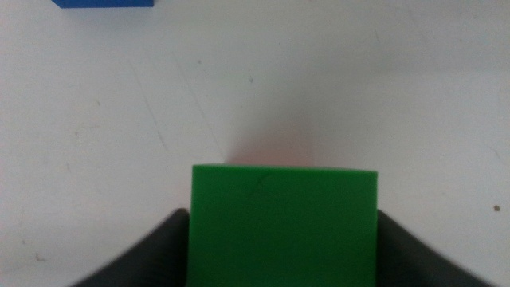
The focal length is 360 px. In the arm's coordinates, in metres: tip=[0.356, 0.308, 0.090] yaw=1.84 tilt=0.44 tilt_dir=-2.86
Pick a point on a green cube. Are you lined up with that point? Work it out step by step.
Green cube: pixel (284, 227)
Where the gripper would land: (275, 238)
Gap right in the picture ~ 0.002 m
Gap up in the picture ~ 0.007 m
Picture right, in the arm's axes = (cos(yaw), sin(yaw)) = (cos(1.84), sin(1.84)) = (-0.266, 0.964)
Picture up, in the arm's axes = (-sin(yaw), cos(yaw)) = (-0.964, -0.266)
Move = gap right * picture right + gap up * picture up = 0.002 * (-0.266, 0.964) + 0.007 * (-0.964, -0.266) = (-0.007, 0.000) m
Goal = tip + move = (0.356, 0.308) + (-0.007, 0.000) = (0.349, 0.308) m
Distance to move = sqrt((-0.007)**2 + 0.000**2) = 0.007 m
Lined up (within 0.02 m)? 0.007 < 0.02, so yes
